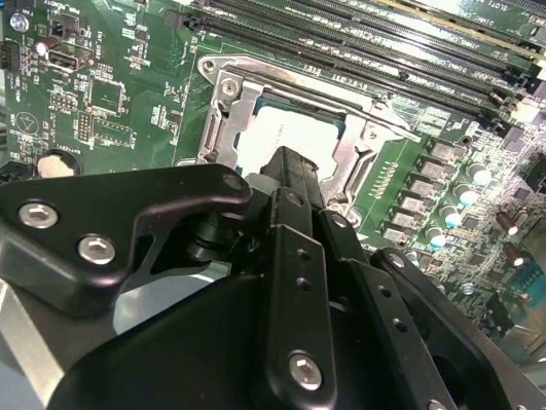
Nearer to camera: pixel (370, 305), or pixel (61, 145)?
Pixel (370, 305)

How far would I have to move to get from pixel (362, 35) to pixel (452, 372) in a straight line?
About 5.3 inches

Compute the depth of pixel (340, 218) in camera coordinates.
About 5.1 inches

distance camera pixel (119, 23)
About 7.0 inches

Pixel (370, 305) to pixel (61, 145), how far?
About 7.6 inches

